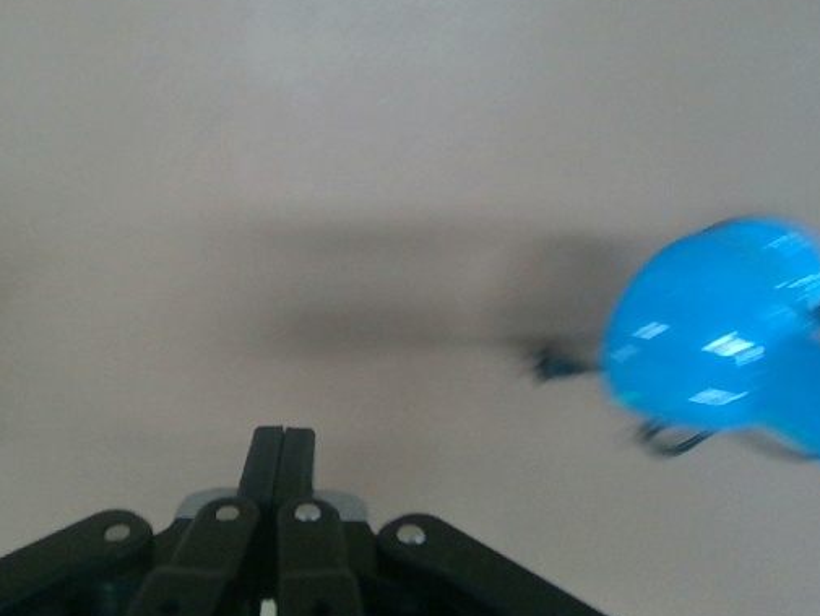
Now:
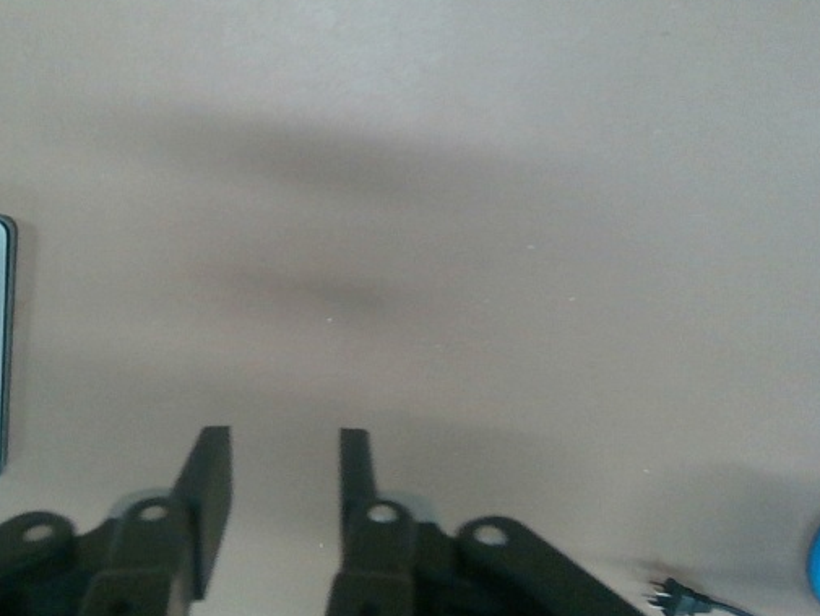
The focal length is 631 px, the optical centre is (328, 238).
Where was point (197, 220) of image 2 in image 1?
[83, 86]
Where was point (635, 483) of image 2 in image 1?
[490, 261]
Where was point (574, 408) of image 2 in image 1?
[420, 200]
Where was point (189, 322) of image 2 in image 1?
[92, 174]
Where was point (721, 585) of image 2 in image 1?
[588, 347]
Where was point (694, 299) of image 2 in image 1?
[498, 84]
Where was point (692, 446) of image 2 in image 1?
[531, 219]
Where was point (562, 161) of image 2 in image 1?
out of view
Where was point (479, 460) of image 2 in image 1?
[351, 260]
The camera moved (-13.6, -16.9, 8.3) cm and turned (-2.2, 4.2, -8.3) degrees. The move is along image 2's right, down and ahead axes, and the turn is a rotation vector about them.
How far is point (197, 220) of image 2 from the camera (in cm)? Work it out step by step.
Same point in image 1: (83, 86)
Lens distortion: small
With the camera's turn undone = (83, 86) rotated by (2.2, -4.2, 8.3) degrees = (53, 16)
Disparity in y = 16 − 220 = -204 px
Pixels from centre = 16 − 238 = -222 px
Depth = (focal length × move down − pixels from centre × move ahead) ÷ disparity = (631 × (-16.9) − (-222) × 8.3) ÷ (-204) = (-10663.9 − (-1842.6)) ÷ (-204) = -8821.3 ÷ (-204) = 43.2 cm
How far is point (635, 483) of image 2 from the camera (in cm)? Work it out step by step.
Same point in image 1: (490, 261)
Lens distortion: small
With the camera's turn undone = (490, 261) rotated by (2.2, -4.2, 8.3) degrees = (438, 256)
Disparity in y = 256 − 483 = -227 px
Pixels from centre = 256 − 238 = 18 px
Depth = (focal length × move down − pixels from centre × move ahead) ÷ disparity = (631 × (-16.9) − 18 × 8.3) ÷ (-227) = (-10663.9 − 149.4) ÷ (-227) = -10813.3 ÷ (-227) = 47.6 cm
